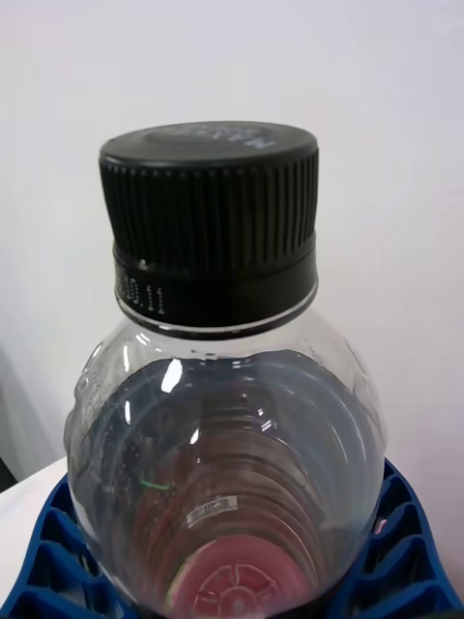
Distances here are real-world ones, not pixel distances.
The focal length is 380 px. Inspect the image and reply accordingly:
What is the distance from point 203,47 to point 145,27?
66 mm

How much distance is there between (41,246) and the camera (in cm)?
59.7

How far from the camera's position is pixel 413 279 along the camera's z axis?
27.9cm

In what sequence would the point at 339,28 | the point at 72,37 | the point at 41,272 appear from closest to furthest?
1. the point at 339,28
2. the point at 72,37
3. the point at 41,272

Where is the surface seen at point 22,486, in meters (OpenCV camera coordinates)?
(-0.406, 0.343, 0.742)

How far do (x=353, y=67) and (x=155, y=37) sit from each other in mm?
175

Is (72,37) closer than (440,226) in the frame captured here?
No

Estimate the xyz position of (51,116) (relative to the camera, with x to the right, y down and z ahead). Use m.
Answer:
(-0.207, -0.231, 0.442)

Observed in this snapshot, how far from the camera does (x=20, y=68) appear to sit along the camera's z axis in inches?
17.85

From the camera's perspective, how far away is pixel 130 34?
32.8cm

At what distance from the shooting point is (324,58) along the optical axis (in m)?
0.251

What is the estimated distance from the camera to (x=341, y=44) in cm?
24.3

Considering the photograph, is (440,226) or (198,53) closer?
(440,226)

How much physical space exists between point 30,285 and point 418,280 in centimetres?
65.6

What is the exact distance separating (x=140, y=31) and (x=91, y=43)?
0.218ft

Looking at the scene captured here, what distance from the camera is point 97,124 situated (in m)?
0.393

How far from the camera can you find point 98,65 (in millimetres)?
361

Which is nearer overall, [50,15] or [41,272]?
[50,15]

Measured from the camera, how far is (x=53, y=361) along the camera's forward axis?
746mm

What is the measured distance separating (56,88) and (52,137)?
60 mm

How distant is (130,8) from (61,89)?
0.442 ft

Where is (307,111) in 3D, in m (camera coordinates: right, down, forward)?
(0.057, -0.143, 0.269)

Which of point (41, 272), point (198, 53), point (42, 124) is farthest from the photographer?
point (41, 272)
